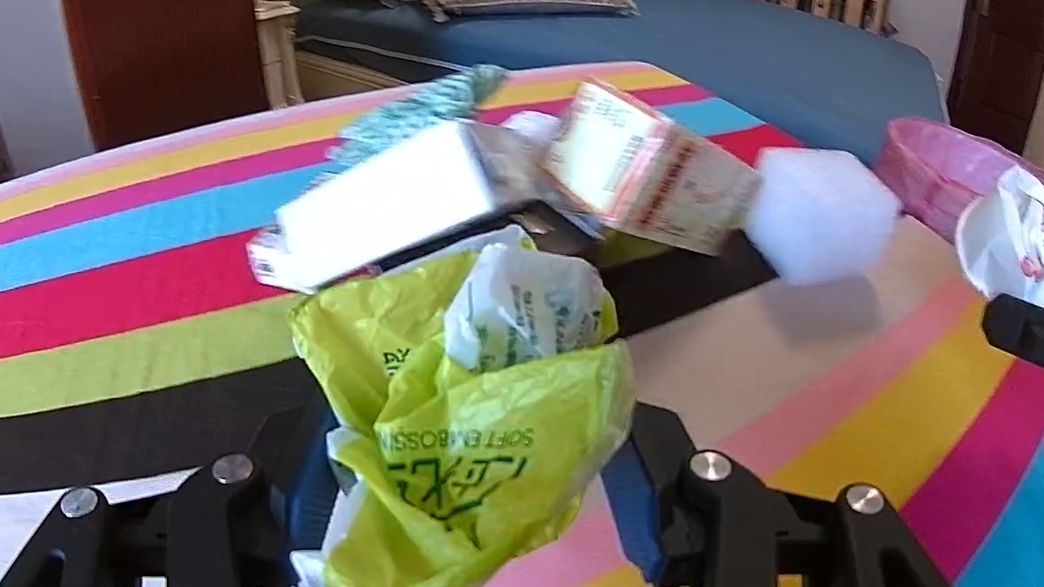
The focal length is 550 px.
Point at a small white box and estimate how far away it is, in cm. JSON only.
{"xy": [457, 173], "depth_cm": 18.7}
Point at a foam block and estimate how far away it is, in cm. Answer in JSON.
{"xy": [820, 217], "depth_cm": 22.7}
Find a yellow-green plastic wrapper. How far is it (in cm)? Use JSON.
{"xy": [472, 468], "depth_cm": 7.8}
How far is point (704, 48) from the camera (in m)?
1.14
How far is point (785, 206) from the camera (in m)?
0.24
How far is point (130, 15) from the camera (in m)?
0.56
